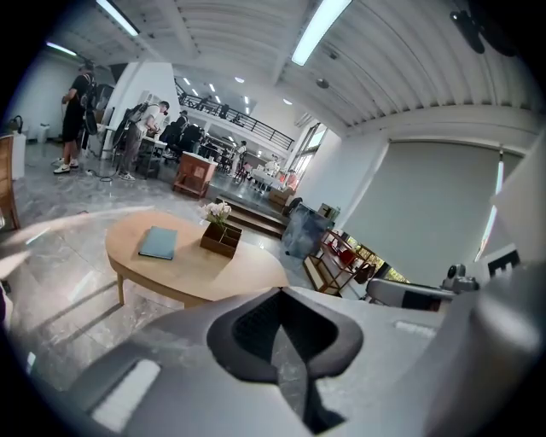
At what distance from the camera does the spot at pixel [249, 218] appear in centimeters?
232 cm.
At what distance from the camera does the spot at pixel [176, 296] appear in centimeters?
36 cm.
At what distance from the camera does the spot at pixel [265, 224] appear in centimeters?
245 cm.
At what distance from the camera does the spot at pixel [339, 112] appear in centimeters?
194 cm.
